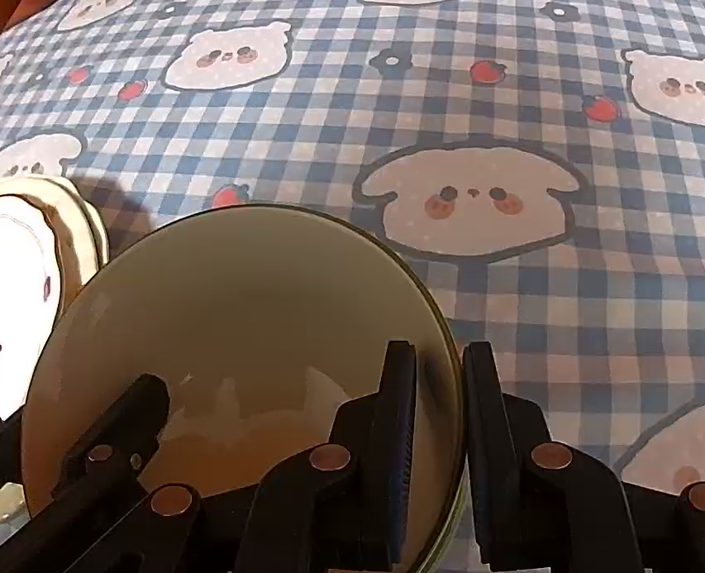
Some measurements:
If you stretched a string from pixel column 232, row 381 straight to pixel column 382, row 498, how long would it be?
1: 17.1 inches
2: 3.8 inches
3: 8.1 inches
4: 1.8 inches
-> 2: 3.8 inches
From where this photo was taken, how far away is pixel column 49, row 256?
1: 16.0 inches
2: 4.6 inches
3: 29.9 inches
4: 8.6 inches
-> 4: 8.6 inches
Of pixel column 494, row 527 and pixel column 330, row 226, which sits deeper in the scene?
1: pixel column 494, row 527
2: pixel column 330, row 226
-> 2: pixel column 330, row 226
